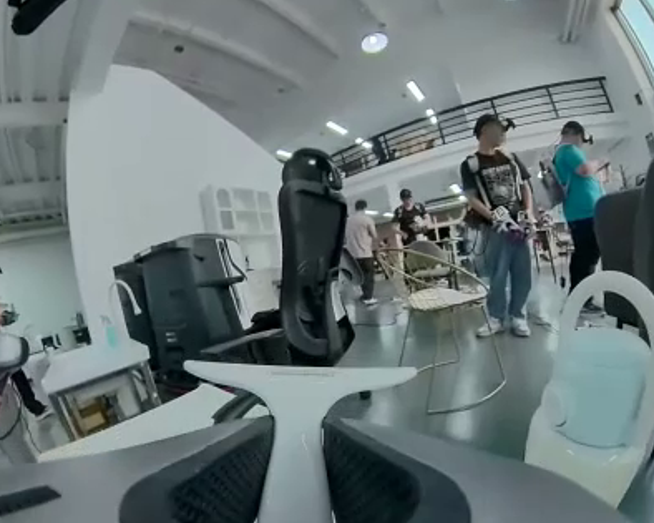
<question>Pixel column 201, row 90 — depth in metres?</question>
<answer>5.28</answer>
<question>Relative to pixel column 206, row 246, how far back does pixel column 151, row 213 sit in metres?</question>
<answer>0.65</answer>
<question>How far from the camera would you say pixel column 148, row 98 is in metres?</question>
<answer>2.30</answer>
<question>Estimate the camera's range to pixel column 150, row 429. [metres]</question>
<answer>0.34</answer>
<question>What depth would a depth sensor at the camera report for pixel column 458, row 140 in metres?</question>
<answer>4.76</answer>
<question>What's the length of the vector from pixel column 151, row 213 to pixel column 458, row 140 in metres?</question>
<answer>5.50</answer>
<question>How far is pixel column 241, row 100 from me, looking through this camera in metres?</question>
<answer>6.03</answer>
